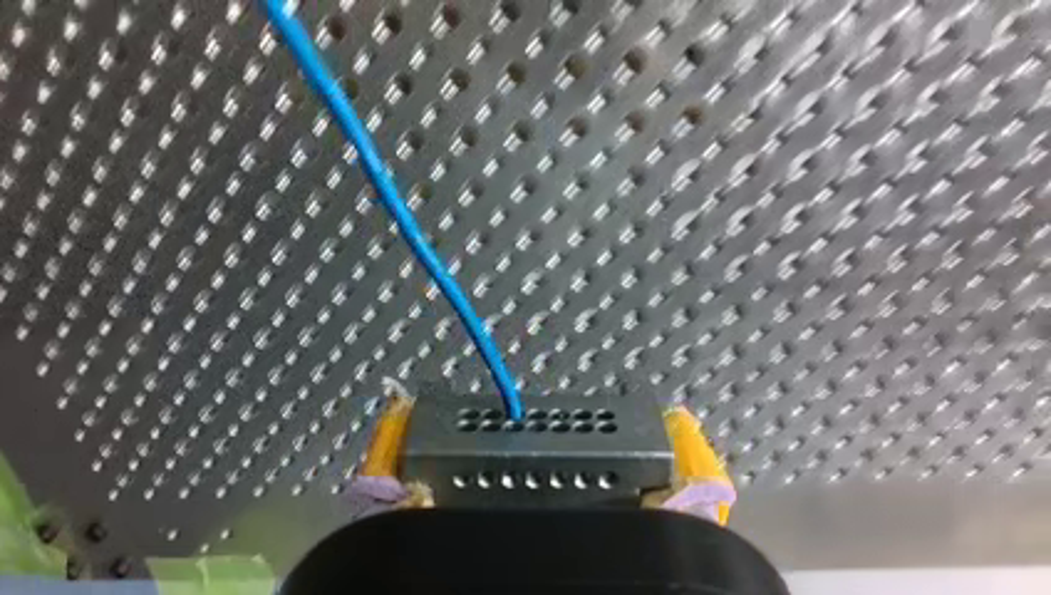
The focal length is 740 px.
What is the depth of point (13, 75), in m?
0.27
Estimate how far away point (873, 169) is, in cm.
26.6
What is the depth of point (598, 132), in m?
0.27
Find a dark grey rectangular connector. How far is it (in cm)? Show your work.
Pixel: (581, 454)
Edges: (405, 448), (670, 452)
Size in the image = √((670 - 405)² + (452 - 448)²) = 265 px
True size ≈ 4.3 cm
Depth = focal length · true size / size in the image = 740 · 4.3 / 265 = 12.0 cm
